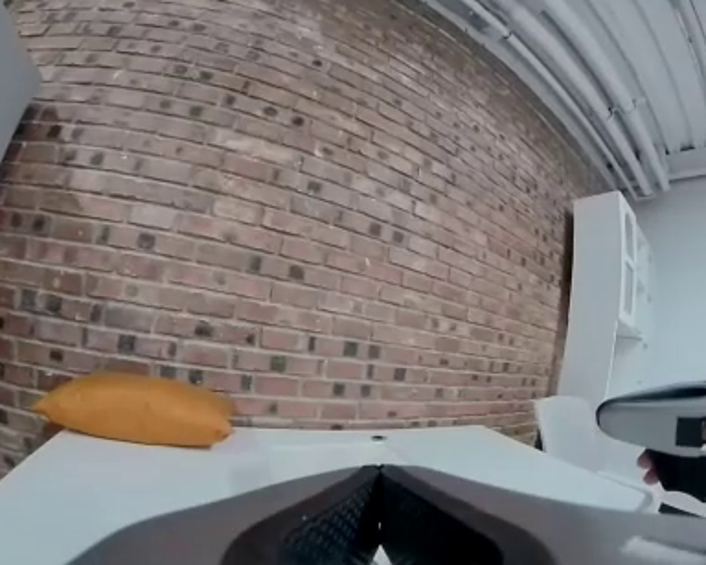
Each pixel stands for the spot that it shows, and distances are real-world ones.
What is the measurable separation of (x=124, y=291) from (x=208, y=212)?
0.27m

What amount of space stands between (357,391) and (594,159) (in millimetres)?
2588

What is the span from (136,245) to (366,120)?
734 millimetres

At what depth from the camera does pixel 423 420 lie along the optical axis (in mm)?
842

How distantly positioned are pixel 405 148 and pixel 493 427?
1.16 metres

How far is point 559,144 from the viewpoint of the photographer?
57.38 inches

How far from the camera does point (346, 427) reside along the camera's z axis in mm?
732

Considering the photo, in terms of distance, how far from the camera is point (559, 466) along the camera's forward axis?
552 mm

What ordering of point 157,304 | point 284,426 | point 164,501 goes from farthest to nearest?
point 284,426 → point 157,304 → point 164,501

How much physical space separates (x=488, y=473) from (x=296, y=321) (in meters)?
0.62

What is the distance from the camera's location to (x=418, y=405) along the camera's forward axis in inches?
32.98

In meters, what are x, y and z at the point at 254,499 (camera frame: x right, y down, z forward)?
(-0.029, 0.059, 0.061)

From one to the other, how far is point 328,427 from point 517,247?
107.3cm

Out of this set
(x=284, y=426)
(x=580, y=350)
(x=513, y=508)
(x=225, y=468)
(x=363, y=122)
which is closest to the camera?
(x=513, y=508)

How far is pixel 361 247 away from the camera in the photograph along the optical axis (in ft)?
2.63

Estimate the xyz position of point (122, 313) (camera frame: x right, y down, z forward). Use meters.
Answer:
(-0.529, 0.051, 0.545)

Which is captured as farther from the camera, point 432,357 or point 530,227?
point 530,227

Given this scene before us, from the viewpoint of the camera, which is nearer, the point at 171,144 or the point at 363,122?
the point at 171,144

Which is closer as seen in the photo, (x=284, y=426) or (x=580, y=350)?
(x=284, y=426)

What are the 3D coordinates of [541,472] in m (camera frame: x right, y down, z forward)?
(0.496, 0.487, 0.524)

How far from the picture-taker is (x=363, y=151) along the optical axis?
0.83m

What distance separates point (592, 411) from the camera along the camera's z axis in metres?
0.90

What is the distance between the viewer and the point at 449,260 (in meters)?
0.94
